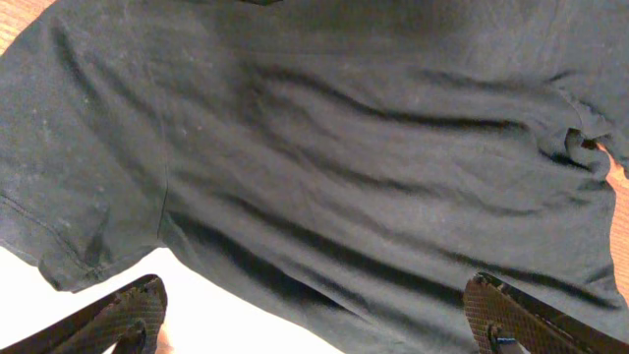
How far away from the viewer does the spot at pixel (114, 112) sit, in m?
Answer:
About 0.202 m from the camera.
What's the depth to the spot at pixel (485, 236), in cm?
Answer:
Maybe 28.5 cm.
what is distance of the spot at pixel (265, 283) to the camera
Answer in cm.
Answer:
Close to 25.4 cm.
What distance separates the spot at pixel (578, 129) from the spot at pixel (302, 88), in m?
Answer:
Best guess: 0.245 m.
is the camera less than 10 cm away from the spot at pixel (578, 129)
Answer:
No
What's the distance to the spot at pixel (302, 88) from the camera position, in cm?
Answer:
22.1 cm.
